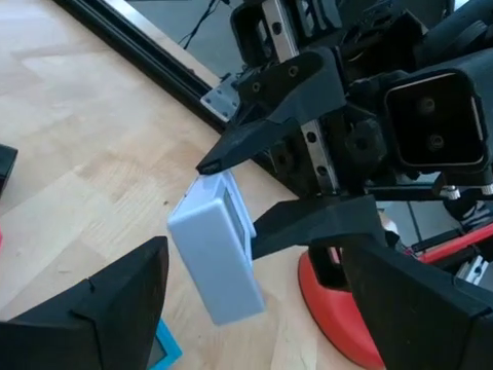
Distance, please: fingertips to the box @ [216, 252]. 22 millimetres, roughly.
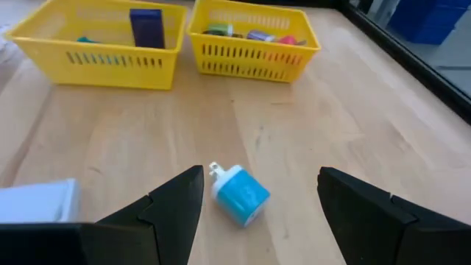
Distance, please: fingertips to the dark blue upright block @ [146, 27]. 230 millimetres, roughly.
